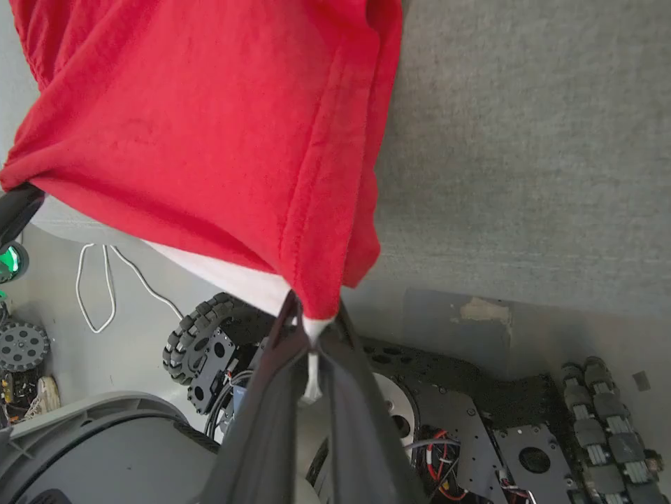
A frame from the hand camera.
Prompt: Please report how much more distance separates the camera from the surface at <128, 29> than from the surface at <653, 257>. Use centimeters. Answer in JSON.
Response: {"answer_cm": 7.3}

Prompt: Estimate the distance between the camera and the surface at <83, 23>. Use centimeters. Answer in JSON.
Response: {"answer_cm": 21.9}

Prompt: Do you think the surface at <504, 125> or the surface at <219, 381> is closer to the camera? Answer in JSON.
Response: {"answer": "surface at <504, 125>"}

